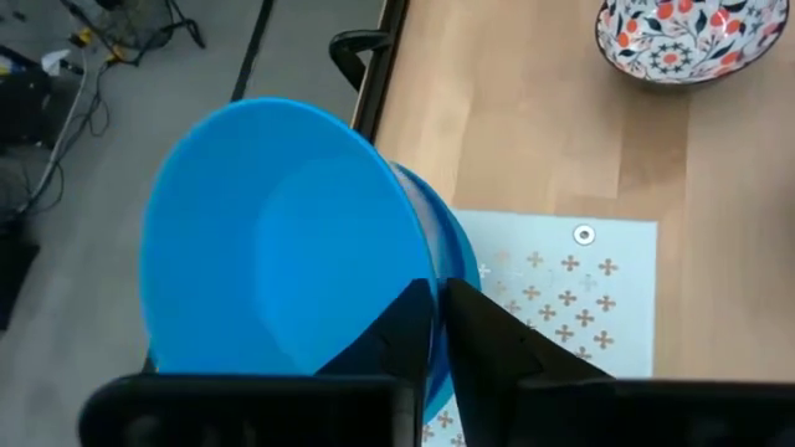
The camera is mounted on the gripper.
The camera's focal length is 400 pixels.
Q1. State whether the top blue bowl at [280, 236] appears left or right of the gripper.
A1. left

Q2. how far do I still have to push forward to be even with the top blue bowl at [280, 236]
(Unit: cm) Number only.
A2. 5.4

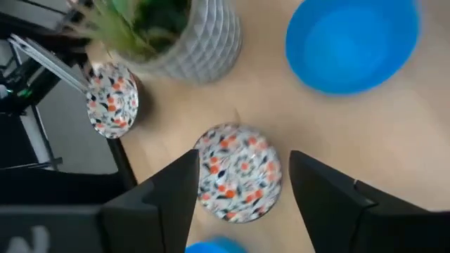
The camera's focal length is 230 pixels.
Q3. how far do I still have to push forward to be even with the floral mini bowl at [239, 174]
(Unit: cm) Number only.
A3. 18.7

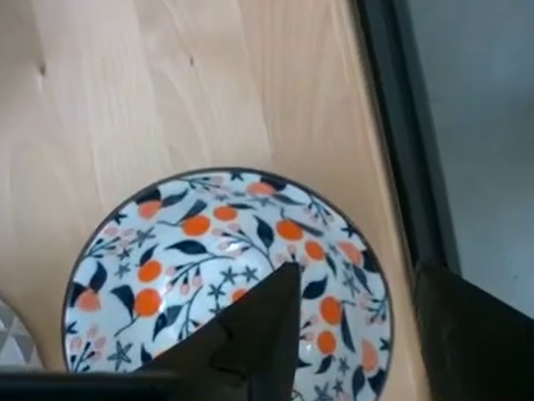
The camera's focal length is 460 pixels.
Q4. how far do I still have to push forward to be even with the black frame rail at [404, 130]
(Unit: cm) Number only.
A4. 12.7

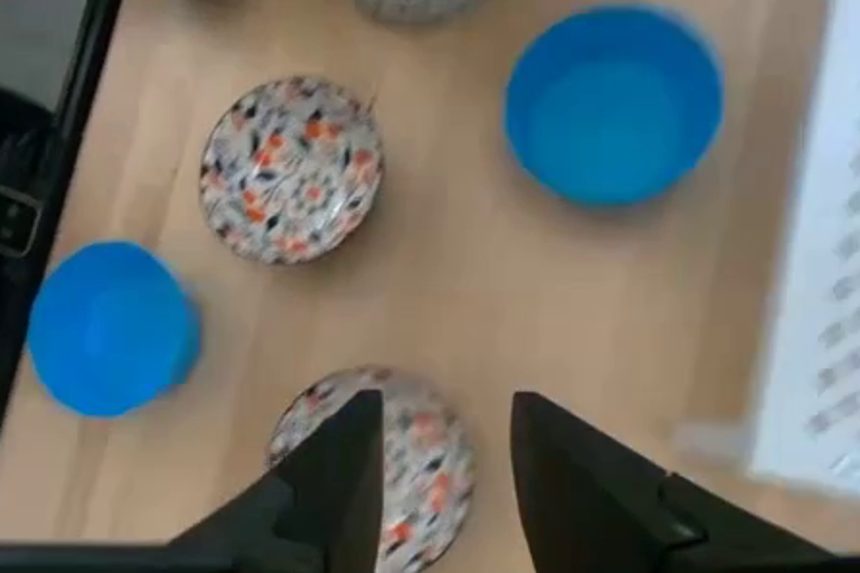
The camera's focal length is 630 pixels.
Q5. how far do I still have to push forward to be even with the speckled bowl at [425, 465]
(Unit: cm) Number only.
A5. 22.1

